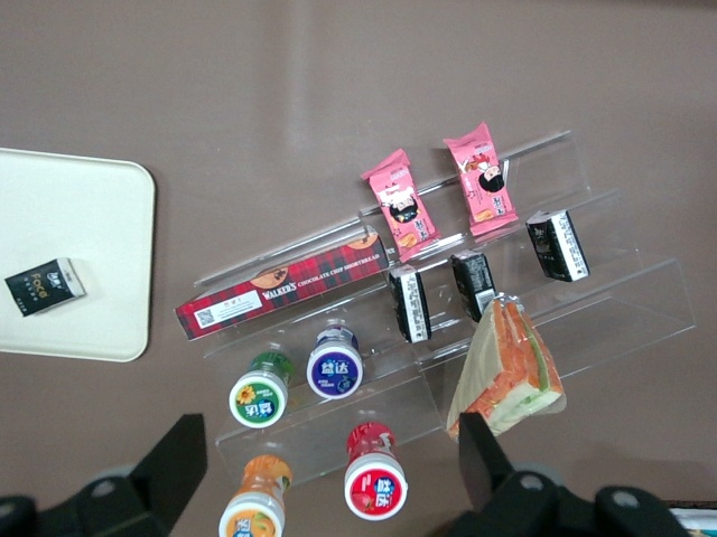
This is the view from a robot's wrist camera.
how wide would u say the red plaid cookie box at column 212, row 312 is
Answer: 4.2 cm
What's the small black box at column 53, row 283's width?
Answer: 5.0 cm
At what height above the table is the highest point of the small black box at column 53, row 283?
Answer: 3.3 cm
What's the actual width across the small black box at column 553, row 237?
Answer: 4.6 cm
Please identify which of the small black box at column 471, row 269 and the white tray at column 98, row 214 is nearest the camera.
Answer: the small black box
